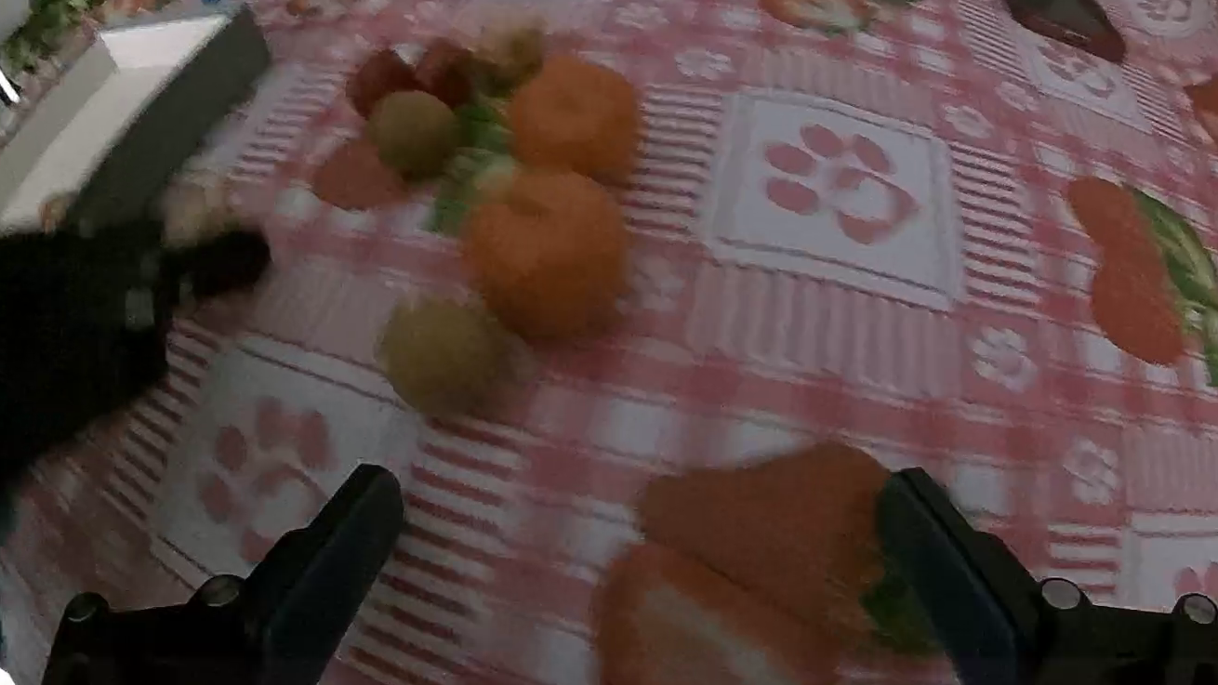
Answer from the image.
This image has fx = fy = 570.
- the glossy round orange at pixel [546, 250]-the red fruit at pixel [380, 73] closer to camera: The glossy round orange
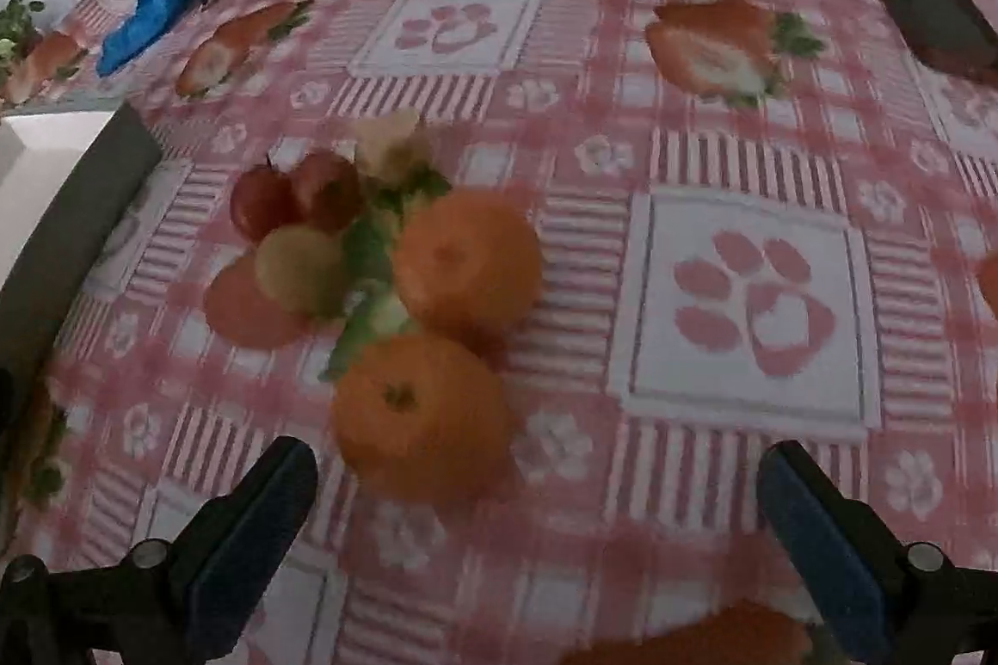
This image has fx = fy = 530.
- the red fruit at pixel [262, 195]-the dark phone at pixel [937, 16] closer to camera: The red fruit
